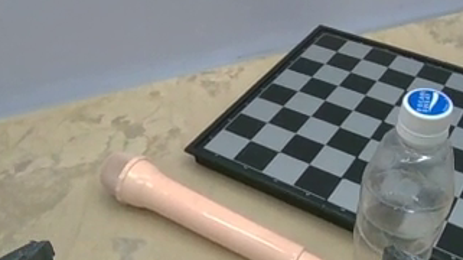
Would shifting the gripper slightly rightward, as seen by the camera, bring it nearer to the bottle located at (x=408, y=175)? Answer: Yes.
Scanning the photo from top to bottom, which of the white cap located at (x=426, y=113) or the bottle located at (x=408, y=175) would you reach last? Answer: The bottle.
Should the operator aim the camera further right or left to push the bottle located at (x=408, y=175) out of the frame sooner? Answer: Left.
